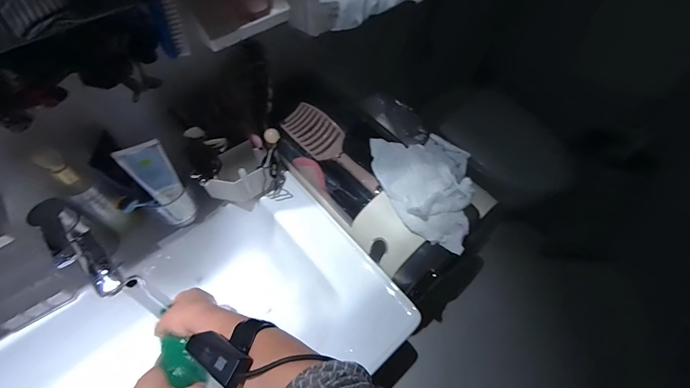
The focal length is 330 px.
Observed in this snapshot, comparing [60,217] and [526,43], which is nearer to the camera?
[60,217]

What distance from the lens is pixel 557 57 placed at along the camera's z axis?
4.015 ft

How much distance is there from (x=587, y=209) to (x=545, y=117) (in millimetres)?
374

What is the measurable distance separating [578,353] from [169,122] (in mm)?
1308

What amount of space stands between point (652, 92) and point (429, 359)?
1.171 metres

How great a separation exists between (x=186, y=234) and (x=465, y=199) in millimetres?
476

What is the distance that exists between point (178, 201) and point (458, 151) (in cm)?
58.9

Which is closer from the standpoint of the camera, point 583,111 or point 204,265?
point 204,265

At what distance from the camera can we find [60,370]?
1.752 ft

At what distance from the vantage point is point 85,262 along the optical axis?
486 millimetres

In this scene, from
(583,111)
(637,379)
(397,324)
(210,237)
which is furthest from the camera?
(583,111)

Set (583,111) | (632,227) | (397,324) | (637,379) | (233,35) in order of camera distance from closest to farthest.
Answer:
1. (233,35)
2. (397,324)
3. (637,379)
4. (632,227)
5. (583,111)

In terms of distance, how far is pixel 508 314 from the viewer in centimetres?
127.3

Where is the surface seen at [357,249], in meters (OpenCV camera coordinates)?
(0.020, 0.094, 0.560)

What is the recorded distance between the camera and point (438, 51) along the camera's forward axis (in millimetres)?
997

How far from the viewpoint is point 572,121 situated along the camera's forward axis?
1.243m

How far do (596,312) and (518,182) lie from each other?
527 mm

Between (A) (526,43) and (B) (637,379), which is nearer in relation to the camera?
(B) (637,379)

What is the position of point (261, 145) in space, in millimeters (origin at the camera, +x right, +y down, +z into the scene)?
(-137, -79, 550)

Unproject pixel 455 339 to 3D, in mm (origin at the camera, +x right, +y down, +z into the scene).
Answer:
(409, 542, 1239)

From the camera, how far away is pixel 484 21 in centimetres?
123.9

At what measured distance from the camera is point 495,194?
1.417 meters

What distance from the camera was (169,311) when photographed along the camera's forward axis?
1.591 ft
